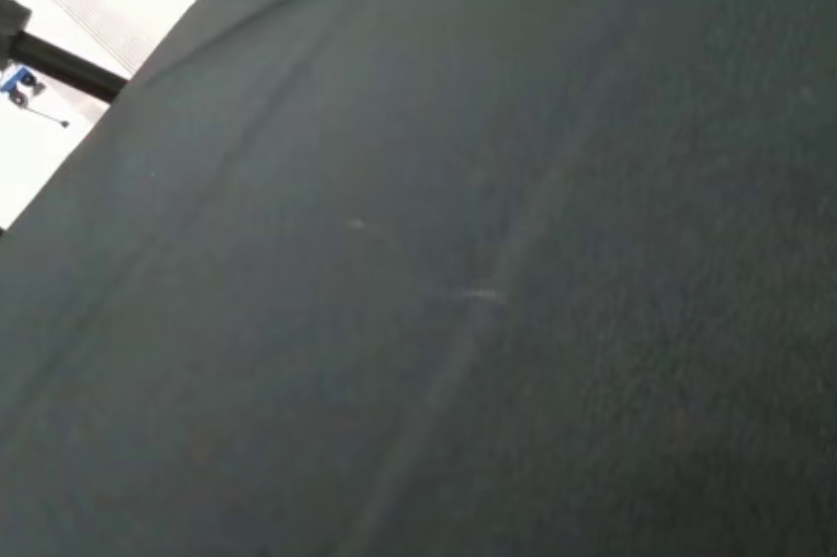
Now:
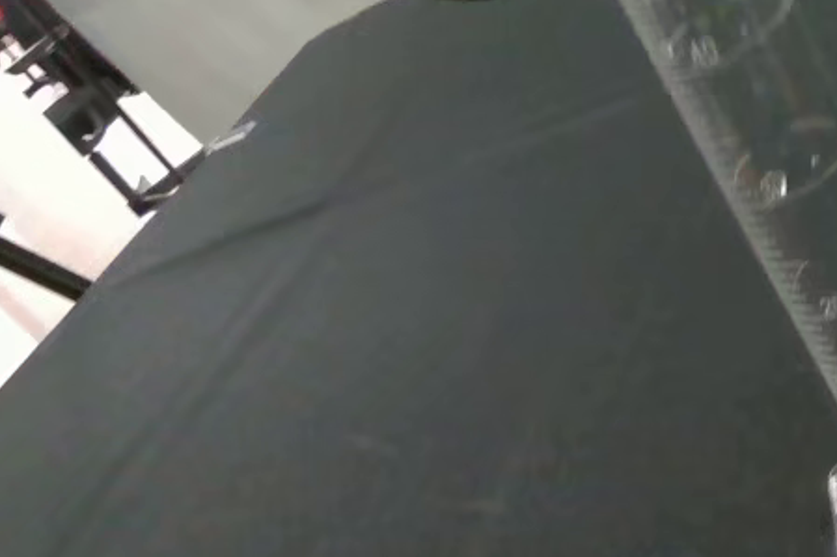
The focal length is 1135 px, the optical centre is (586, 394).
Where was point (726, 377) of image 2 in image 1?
[792, 107]
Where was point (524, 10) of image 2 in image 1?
out of view
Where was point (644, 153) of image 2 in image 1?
out of view
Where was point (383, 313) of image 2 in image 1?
[396, 78]
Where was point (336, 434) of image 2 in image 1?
[331, 221]
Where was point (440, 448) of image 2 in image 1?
[439, 227]
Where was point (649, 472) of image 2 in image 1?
[682, 239]
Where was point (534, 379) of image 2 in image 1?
[553, 135]
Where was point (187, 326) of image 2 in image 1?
[204, 115]
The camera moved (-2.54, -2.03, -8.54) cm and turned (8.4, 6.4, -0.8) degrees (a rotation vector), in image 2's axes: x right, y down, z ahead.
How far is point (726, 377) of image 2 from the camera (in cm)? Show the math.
Same point in image 1: (792, 107)
Lens distortion: small
Without the rotation = (792, 107) rotated by (-8.4, -6.4, 0.8) degrees = (662, 284)
Shift in y = 284 - 377 = -93 px
Pixels from centre = 284 - 394 = -110 px
Depth = (focal length * move down - pixels from centre * move ahead) / shift = (1135 * (-2.03) - (-110) * (-8.54)) / (-93) = (-2304.05 - 939.4) / (-93) = -3243.45 / (-93) = 34.9 cm
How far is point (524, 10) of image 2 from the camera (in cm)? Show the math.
Same point in image 1: out of view, so can't triangulate
Depth ~ 72.7 cm
